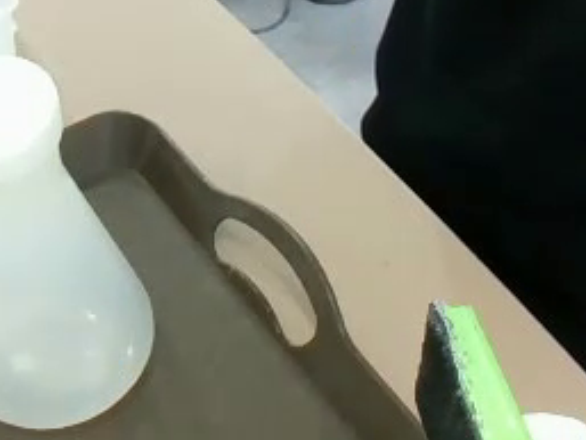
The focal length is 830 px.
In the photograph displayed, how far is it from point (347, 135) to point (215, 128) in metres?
0.082

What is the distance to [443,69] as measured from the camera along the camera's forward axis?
50.7cm

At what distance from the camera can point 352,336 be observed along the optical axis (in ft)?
1.385

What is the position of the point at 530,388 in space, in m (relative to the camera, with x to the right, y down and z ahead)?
(0.122, 0.086, 0.408)

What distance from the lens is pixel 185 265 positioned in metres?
0.439

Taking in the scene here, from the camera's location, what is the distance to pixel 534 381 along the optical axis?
0.412 m

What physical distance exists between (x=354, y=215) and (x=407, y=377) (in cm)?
10.4

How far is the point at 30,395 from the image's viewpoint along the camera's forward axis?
34.6cm

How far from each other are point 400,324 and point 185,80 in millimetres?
217

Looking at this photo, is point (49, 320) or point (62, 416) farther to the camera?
point (62, 416)

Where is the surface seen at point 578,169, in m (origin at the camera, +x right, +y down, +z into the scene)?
(0.161, -0.026, 0.448)

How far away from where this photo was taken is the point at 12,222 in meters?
0.285

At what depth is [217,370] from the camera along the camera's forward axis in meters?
0.401

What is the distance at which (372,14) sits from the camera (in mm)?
1923

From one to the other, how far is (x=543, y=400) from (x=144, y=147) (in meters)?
0.260

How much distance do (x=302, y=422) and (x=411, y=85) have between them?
0.836 feet

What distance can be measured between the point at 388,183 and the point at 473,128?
64mm

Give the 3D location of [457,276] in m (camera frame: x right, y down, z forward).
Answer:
(0.090, 0.032, 0.449)

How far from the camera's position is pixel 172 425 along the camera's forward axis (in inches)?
14.99
